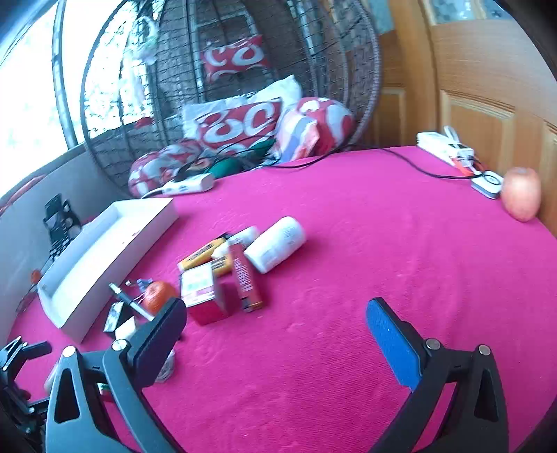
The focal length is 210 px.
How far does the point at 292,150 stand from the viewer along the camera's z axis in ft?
1.564

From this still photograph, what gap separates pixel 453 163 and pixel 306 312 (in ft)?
1.382

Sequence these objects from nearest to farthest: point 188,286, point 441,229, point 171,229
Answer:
point 188,286
point 441,229
point 171,229

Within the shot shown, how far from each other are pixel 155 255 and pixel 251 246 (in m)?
0.166

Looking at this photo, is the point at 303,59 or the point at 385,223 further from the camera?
the point at 303,59

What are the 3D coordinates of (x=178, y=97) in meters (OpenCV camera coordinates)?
(-0.479, -0.674, 0.811)

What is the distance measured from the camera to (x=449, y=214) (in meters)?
0.216

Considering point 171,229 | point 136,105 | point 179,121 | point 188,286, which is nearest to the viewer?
point 188,286

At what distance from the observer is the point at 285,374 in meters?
0.134

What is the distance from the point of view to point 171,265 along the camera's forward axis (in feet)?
0.830

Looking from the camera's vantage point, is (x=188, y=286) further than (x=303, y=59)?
No

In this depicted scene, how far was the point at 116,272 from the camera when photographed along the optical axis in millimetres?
241

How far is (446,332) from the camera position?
121mm

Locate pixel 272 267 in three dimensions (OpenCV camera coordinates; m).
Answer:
(-0.003, 0.032, 0.215)

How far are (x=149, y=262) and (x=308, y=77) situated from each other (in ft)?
3.021

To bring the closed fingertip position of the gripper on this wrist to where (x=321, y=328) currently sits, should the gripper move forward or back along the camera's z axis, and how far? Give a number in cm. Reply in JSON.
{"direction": "forward", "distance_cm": 2.9}

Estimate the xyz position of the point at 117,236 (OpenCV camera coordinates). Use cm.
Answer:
(-31.5, 0.2, 34.2)

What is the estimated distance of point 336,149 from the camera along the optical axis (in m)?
0.459

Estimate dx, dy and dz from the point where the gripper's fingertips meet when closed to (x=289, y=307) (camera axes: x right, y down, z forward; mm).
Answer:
(10, 26, 50)

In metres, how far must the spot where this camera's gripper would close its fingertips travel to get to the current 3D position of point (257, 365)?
0.066

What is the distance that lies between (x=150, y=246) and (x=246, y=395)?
0.268 m

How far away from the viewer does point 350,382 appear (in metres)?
0.119

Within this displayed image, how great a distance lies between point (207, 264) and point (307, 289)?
0.321 feet

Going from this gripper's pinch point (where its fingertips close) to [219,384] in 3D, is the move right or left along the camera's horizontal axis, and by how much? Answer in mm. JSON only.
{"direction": "left", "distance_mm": 45}

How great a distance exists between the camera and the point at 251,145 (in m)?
0.686

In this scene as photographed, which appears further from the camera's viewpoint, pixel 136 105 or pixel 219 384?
pixel 136 105

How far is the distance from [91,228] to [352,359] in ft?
1.857
